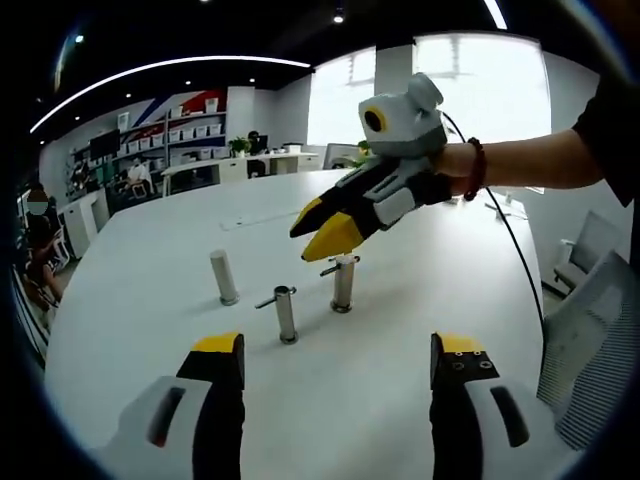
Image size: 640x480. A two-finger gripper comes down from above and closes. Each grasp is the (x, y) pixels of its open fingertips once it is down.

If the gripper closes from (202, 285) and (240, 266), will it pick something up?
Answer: Yes

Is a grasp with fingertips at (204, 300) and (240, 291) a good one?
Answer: No

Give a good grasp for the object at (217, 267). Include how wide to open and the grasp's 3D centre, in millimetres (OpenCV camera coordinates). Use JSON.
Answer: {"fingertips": [[207, 281], [239, 272]], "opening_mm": 42, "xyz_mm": [-127, 38, 221]}

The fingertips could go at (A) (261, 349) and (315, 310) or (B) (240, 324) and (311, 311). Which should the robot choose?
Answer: B

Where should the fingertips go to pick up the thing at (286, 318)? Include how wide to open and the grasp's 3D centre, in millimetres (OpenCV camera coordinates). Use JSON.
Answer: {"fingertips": [[251, 340], [303, 302]], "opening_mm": 64, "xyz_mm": [-48, 68, 175]}

